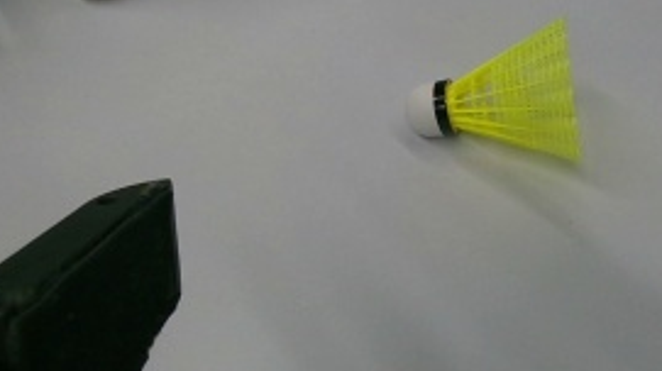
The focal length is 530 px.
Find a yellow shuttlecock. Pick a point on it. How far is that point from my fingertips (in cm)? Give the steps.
Where the fingertips would meet: pixel (424, 196), depth ≈ 11.2 cm
Yellow shuttlecock: pixel (506, 103), depth ≈ 23.3 cm
Forward = object depth - fingertip depth = 23.3 - 11.2 = 12.1 cm
Right of the fingertips ≈ 4.6 cm
Down from the fingertips ≈ -3.2 cm
Distance = sqrt(forward^2 + right^2 + down^2) = sqrt(12.1^2 + 4.6^2 + (-3.2)^2) = 13.3 cm
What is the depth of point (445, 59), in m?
0.296
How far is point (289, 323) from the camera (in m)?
0.208
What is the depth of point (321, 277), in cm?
21.9
